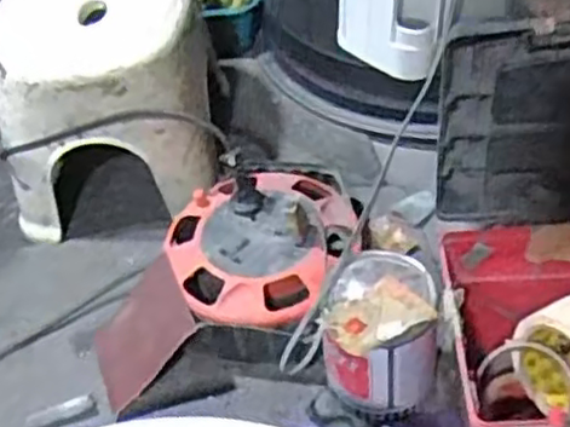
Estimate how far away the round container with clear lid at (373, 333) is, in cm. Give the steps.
Edges: (379, 250), (379, 417)
Actual size ≈ 15.1 cm
Size in pixels = 417 - 250 = 167 px
Focal length ≈ 840 px
Depth = focal length * actual size / size in pixels = 840 * 15.1 / 167 = 76.0 cm
